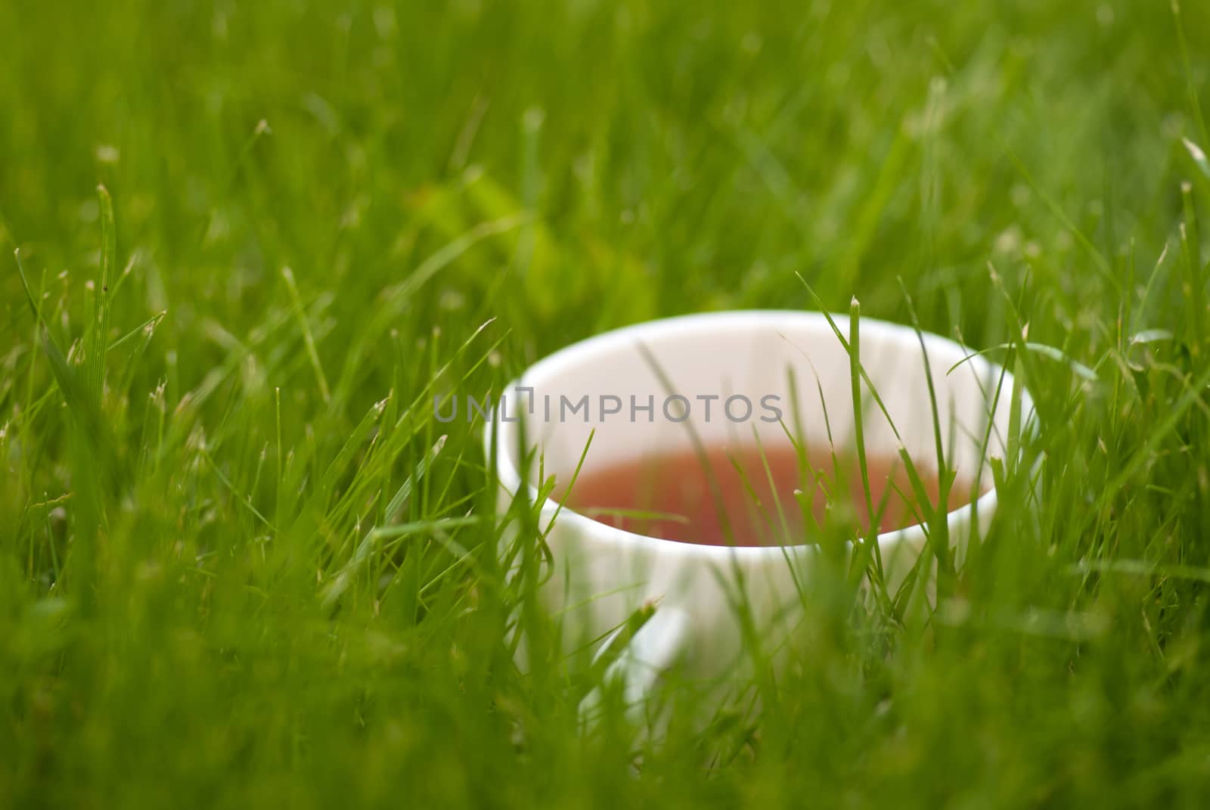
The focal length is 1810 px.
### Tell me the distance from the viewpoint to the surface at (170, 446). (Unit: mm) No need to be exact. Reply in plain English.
That's 297 millimeters.

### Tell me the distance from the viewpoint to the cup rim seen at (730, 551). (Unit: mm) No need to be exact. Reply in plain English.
That's 263 millimeters.

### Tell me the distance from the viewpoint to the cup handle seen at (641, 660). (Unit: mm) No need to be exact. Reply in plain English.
That's 262 millimeters.

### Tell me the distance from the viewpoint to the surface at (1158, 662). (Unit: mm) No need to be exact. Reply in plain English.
That's 266 millimeters.

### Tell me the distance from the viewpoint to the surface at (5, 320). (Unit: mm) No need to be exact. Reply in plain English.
That's 356 millimeters.

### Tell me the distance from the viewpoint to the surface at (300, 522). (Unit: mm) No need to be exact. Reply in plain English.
That's 274 millimeters.

